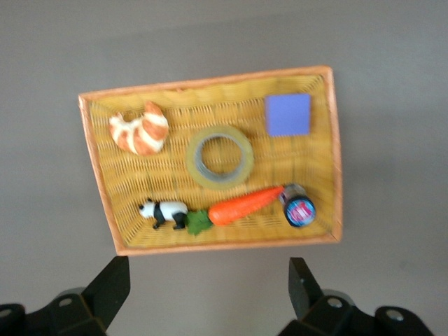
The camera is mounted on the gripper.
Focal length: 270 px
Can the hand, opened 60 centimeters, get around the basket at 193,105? yes
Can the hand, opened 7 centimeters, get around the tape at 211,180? no
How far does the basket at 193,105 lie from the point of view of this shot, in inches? 18.6 inches
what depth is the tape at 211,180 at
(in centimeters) 46.1 centimeters
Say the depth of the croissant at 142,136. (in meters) 0.444 meters
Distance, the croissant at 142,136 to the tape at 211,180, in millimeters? 134 millimeters
